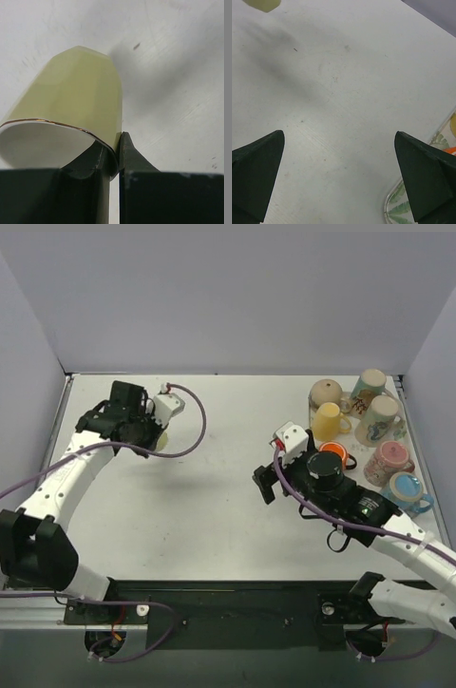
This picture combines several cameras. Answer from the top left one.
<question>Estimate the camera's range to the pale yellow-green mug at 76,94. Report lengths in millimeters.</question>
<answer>~115 mm</answer>
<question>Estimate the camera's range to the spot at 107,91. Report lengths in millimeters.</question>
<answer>~130 mm</answer>
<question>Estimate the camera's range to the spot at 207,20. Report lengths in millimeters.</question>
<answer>~256 mm</answer>
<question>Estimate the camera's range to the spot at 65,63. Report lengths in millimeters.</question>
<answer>~135 mm</answer>
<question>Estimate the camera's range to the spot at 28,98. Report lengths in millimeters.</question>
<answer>~113 mm</answer>
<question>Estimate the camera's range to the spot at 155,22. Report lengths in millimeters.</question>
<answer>~272 mm</answer>
